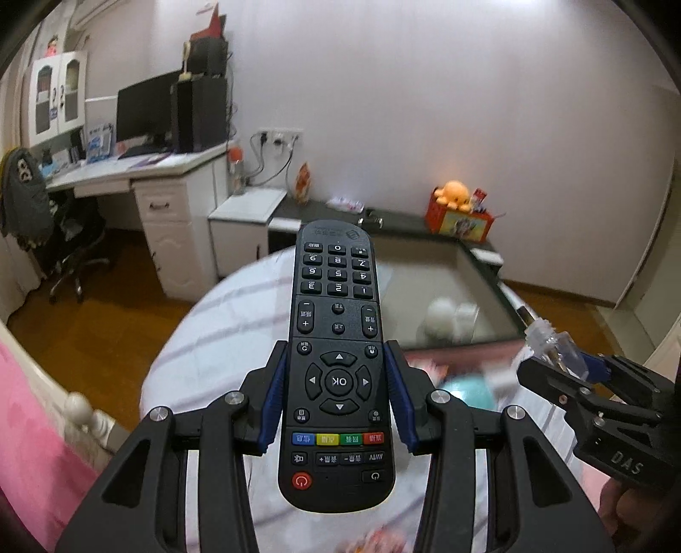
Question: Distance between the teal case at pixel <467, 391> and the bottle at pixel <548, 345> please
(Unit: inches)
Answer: 4.9 inches or so.

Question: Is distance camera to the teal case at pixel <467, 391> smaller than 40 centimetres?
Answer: Yes.

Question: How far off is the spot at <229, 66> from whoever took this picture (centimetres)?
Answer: 95.6 centimetres or so.

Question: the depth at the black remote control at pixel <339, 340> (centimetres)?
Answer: Around 11.0 centimetres.

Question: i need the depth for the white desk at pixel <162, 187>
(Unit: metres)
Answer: 0.863 metres.

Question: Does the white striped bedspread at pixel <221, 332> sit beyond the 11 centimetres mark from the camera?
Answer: Yes.

